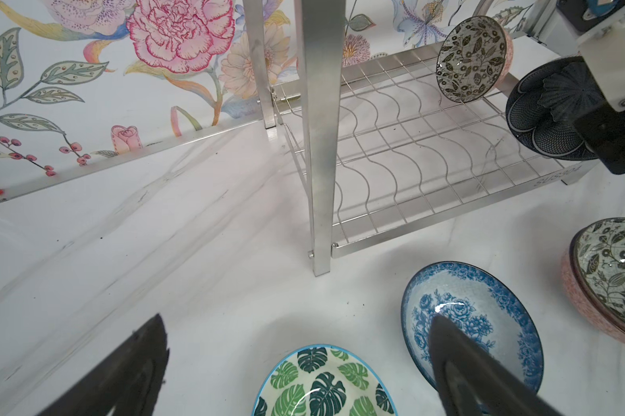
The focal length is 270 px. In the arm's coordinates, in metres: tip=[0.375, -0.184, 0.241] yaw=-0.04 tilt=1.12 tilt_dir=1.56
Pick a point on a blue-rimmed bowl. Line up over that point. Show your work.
Blue-rimmed bowl: pixel (321, 382)
Where the gripper would land: (310, 374)
Offset right in the image ~ 0.009 m
Offset up in the image ~ -0.006 m
Image right, in the arm's axes = (cos(yaw), sin(yaw)) = (cos(-0.04), sin(-0.04)) = (0.999, -0.040)
Image up, in the arm's axes = (-sin(yaw), cos(yaw)) = (0.040, 0.999)
Move = offset right * image right + offset up * image up = 0.009 * (0.999, -0.040) + (-0.006) * (0.040, 0.999) = (0.009, -0.006) m
New position = tip + move = (0.375, -0.184) + (0.009, -0.006) = (0.384, -0.190) m
Distance to move = sqrt(0.009**2 + (-0.006)**2) = 0.011 m
Lined up before moving (within 0.02 m)? 0.011 < 0.02, so yes
